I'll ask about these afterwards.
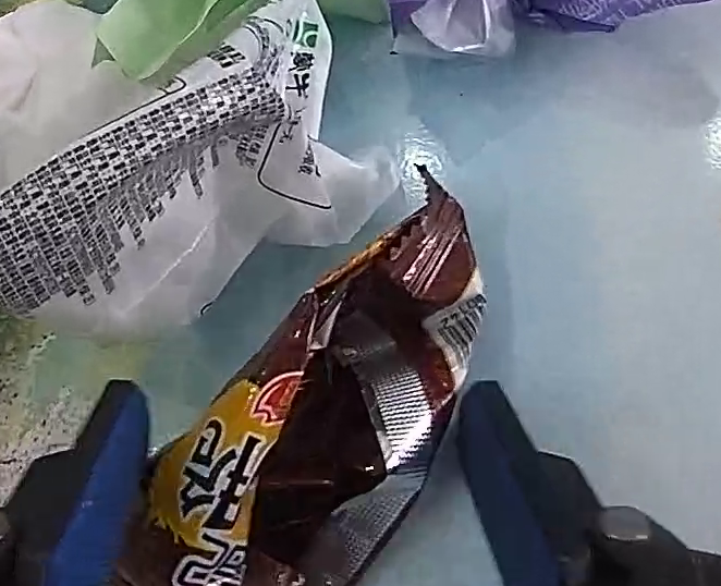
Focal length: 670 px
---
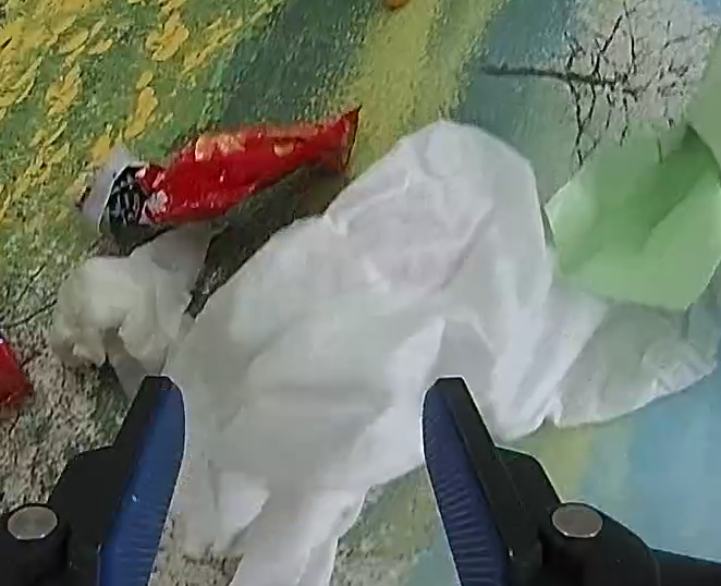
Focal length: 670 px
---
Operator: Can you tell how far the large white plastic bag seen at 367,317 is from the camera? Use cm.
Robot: 14.7 cm
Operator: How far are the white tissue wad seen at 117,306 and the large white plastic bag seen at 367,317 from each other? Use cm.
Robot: 7.5 cm
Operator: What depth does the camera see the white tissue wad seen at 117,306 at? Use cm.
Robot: 17.8 cm
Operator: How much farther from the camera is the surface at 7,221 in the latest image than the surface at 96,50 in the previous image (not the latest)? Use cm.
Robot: 6.1 cm
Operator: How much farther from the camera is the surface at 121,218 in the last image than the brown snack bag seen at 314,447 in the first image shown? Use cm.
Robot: 10.0 cm
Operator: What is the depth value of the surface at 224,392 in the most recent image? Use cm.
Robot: 15.5 cm
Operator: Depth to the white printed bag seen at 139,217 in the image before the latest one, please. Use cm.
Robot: 11.3 cm
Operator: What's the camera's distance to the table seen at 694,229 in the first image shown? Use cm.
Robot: 13.8 cm
